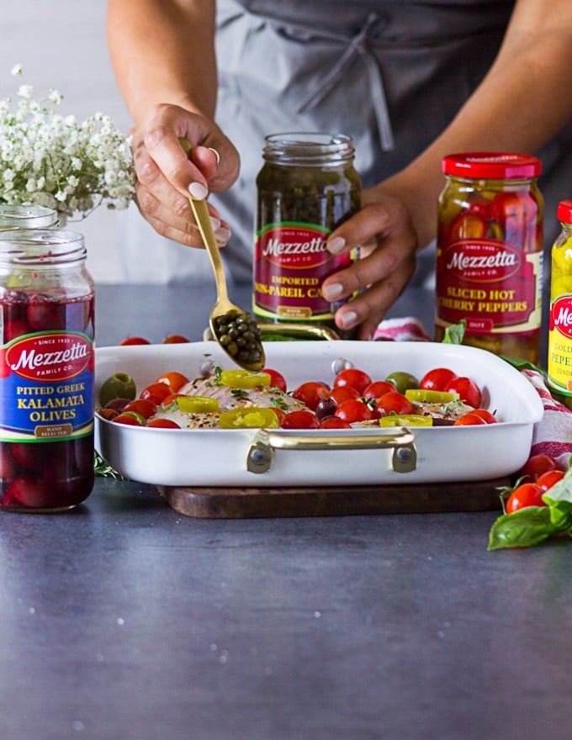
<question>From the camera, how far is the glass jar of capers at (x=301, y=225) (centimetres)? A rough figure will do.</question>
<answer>148</answer>
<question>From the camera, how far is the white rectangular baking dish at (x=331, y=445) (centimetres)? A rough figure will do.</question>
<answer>118</answer>
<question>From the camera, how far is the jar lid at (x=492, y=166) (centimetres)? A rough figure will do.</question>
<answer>142</answer>
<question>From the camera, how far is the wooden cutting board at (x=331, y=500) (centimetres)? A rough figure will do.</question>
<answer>122</answer>
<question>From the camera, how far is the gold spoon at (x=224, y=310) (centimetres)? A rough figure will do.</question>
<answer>142</answer>
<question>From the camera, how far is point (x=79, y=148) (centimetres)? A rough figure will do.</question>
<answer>144</answer>
